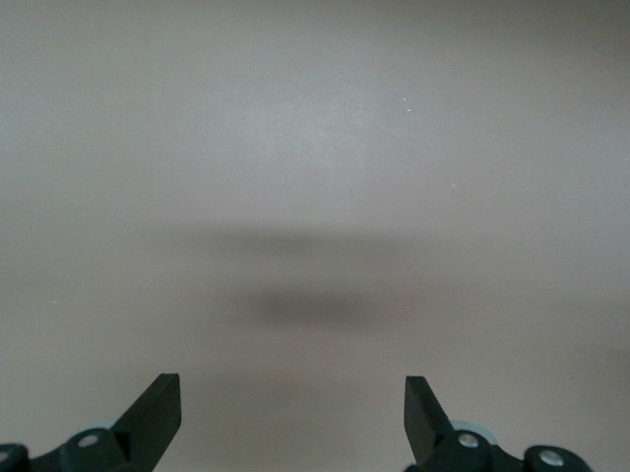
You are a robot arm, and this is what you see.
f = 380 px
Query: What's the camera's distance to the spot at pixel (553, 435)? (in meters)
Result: About 0.53 meters
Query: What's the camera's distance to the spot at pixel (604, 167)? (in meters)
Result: About 0.45 meters
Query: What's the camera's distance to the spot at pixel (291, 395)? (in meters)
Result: About 0.49 meters
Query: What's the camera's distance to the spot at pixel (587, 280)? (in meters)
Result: About 0.47 meters
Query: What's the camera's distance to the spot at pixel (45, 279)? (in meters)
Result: About 0.46 meters
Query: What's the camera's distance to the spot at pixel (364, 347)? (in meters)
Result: About 0.48 meters
